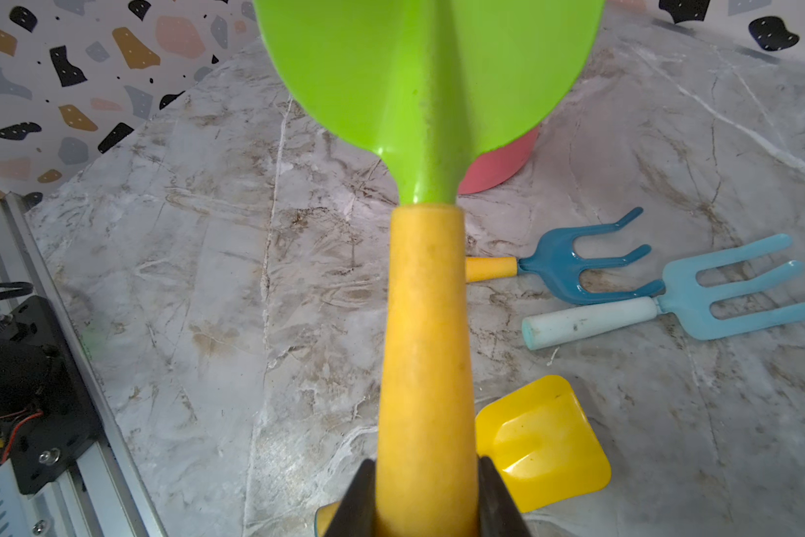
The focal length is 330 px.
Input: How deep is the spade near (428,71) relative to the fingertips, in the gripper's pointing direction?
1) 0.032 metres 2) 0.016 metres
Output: 1)
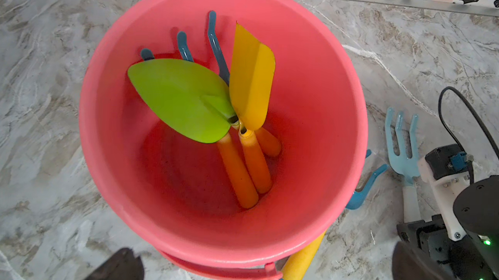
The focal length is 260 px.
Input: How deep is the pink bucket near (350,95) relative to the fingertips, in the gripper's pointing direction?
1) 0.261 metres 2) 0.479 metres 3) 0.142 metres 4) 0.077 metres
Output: 3)
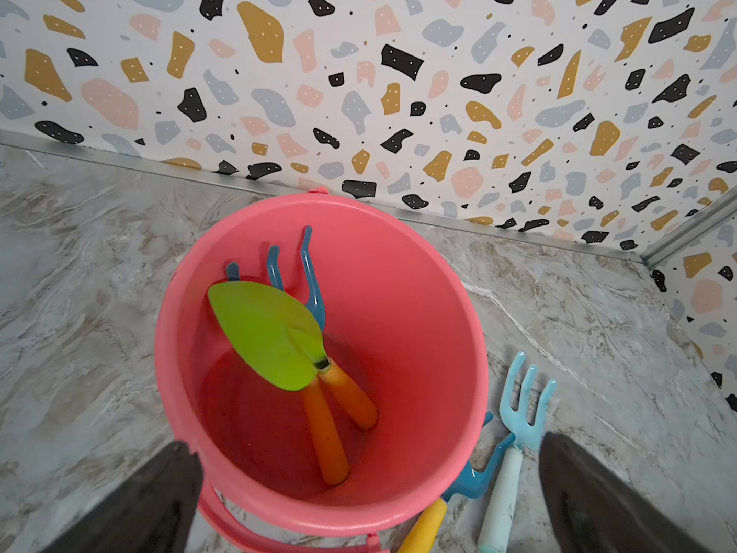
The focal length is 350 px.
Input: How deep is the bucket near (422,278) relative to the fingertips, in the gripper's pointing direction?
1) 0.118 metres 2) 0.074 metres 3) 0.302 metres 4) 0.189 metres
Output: 4)
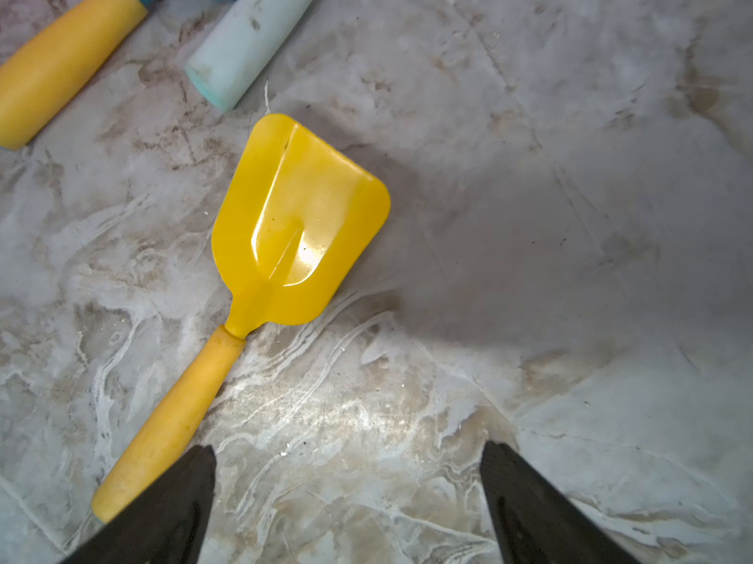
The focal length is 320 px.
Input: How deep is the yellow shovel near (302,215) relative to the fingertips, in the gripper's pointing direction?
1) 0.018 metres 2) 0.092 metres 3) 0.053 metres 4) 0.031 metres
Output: 2)
